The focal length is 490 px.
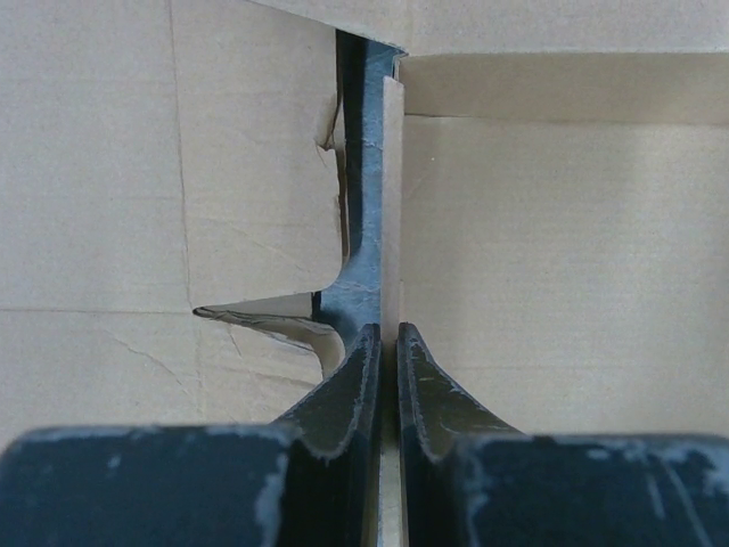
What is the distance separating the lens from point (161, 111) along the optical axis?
0.563 ft

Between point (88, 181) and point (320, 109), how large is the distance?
0.09m

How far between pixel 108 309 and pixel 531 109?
0.546ft

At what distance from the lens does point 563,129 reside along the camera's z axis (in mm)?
172

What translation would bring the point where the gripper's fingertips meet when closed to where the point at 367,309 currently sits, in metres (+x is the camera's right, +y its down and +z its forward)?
(-0.007, -0.006, 0.037)

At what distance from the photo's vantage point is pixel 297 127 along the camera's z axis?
16.8 centimetres

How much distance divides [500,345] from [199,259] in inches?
4.58

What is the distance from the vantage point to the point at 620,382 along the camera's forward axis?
18.7cm

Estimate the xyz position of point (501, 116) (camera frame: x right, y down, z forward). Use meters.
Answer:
(0.049, -0.056, 0.172)

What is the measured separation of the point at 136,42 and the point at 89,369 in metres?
0.12

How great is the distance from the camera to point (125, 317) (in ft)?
0.61

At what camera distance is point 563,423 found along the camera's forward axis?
0.19 meters

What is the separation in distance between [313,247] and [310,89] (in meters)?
0.05

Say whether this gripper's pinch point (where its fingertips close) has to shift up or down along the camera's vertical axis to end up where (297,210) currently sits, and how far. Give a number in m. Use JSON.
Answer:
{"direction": "up", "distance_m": 0.041}

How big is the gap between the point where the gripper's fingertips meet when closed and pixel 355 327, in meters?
0.04

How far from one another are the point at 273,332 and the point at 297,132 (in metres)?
0.07

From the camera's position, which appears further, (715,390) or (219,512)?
(715,390)

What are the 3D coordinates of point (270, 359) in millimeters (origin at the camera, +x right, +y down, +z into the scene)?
(-35, 32, 186)

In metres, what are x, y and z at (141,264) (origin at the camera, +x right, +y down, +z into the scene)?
(-0.079, -0.003, 0.181)

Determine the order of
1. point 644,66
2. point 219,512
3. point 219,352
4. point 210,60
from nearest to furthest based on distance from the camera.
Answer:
point 219,512
point 644,66
point 210,60
point 219,352

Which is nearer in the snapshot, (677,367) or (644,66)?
(644,66)

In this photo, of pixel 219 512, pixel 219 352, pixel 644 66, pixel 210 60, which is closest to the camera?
pixel 219 512

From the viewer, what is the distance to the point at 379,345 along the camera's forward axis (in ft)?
0.41

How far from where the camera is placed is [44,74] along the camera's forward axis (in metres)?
0.17

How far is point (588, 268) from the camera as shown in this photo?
0.18m

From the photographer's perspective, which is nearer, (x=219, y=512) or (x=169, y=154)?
(x=219, y=512)

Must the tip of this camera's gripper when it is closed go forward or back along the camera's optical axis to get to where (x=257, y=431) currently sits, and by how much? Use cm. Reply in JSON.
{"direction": "back", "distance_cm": 11.4}
